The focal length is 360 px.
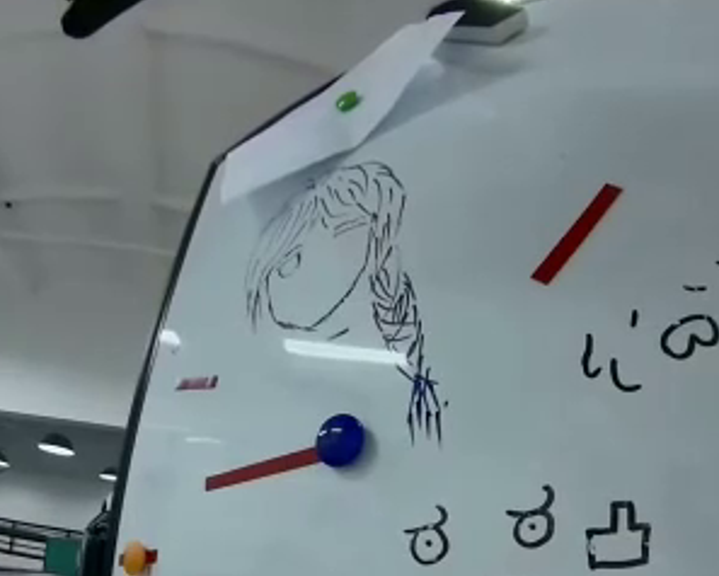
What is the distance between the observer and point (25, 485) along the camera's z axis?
9.182 ft

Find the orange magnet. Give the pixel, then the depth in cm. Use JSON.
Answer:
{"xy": [136, 557], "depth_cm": 19.6}

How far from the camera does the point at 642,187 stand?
0.623 feet

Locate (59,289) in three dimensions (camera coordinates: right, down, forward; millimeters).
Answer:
(-2921, -186, 3057)

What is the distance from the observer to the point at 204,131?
2564 millimetres

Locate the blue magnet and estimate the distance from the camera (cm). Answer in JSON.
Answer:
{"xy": [340, 439], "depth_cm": 17.4}

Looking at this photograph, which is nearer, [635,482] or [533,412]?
[635,482]

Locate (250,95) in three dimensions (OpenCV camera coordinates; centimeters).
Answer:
(-69.1, -131.6, 242.8)

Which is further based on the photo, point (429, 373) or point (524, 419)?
point (429, 373)

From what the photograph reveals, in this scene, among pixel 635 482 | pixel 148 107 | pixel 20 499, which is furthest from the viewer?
pixel 20 499

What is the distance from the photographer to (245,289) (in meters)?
0.33

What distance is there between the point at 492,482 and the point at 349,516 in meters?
0.07

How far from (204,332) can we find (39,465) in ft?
15.39

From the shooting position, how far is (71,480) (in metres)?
3.04

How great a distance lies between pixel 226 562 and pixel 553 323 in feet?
0.76

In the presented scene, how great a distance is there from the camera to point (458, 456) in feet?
0.50

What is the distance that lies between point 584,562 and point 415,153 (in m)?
0.30

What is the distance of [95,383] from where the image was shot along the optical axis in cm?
303.4

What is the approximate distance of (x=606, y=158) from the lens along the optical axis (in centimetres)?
21.4
